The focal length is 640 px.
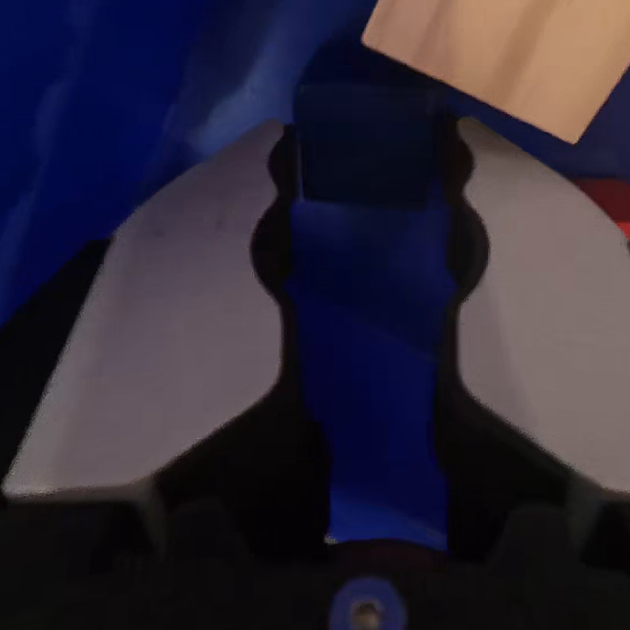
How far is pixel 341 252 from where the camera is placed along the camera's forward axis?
0.167m

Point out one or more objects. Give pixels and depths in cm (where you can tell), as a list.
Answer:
- red cube (615,210)
- blue cube (364,144): 12.3 cm

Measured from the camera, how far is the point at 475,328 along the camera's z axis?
8.0cm

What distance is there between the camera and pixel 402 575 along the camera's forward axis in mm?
57

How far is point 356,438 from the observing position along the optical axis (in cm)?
15.8

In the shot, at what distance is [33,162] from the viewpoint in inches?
4.13

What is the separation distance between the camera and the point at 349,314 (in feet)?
0.585
